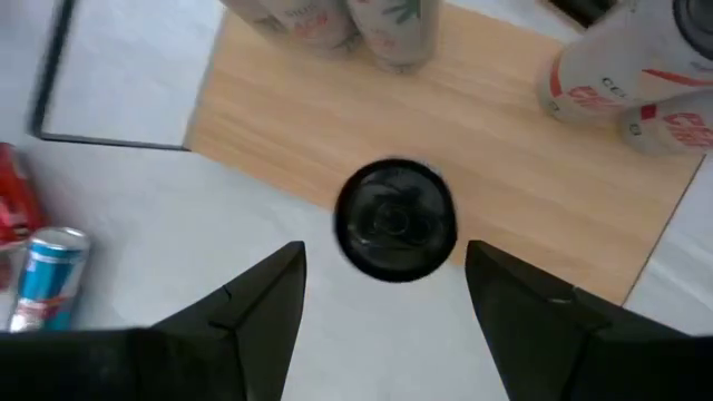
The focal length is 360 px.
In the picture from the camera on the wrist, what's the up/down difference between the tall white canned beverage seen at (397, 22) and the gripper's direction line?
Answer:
7.7 cm up
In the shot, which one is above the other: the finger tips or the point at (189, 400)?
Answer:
the finger tips
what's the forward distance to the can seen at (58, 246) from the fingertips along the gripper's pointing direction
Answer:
23.5 cm
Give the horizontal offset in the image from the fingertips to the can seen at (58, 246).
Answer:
31.8 cm left
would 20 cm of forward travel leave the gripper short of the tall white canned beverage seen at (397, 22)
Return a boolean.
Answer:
false
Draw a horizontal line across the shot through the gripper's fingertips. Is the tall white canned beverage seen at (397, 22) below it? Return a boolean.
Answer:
false
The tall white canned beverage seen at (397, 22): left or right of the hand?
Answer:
right
